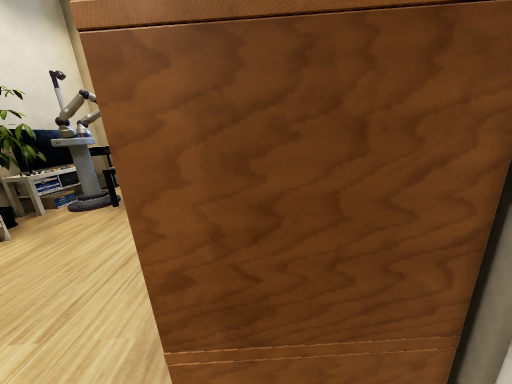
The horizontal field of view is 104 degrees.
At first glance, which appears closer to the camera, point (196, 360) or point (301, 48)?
point (301, 48)

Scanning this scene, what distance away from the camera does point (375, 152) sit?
18.4cm

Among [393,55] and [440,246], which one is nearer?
[393,55]

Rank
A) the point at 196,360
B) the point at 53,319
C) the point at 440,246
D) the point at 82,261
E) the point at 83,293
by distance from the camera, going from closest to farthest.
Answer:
the point at 440,246 < the point at 196,360 < the point at 53,319 < the point at 83,293 < the point at 82,261

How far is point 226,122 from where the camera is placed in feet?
0.58

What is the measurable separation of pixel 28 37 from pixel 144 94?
412.7 cm

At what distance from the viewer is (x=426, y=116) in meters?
0.18

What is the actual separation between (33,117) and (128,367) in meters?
3.40

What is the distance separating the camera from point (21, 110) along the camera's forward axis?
2430 millimetres

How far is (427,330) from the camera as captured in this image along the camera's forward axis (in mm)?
245

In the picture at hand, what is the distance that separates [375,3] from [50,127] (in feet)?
13.03

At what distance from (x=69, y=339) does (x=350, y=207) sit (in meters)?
1.18

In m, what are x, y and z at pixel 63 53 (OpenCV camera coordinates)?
(-2.887, -2.077, 3.031)

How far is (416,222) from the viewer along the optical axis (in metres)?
0.20

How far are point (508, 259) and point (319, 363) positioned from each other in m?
0.24

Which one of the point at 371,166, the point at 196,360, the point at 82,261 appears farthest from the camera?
the point at 82,261

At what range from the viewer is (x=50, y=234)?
5.836ft

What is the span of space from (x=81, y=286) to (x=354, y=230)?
1455mm

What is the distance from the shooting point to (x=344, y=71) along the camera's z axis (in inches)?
6.52

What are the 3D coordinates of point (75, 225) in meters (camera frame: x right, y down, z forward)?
(-1.733, 0.322, 1.940)

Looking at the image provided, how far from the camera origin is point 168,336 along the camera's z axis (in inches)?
9.59

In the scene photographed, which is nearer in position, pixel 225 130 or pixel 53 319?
pixel 225 130

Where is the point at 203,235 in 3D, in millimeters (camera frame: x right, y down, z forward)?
(-54, 44, 206)
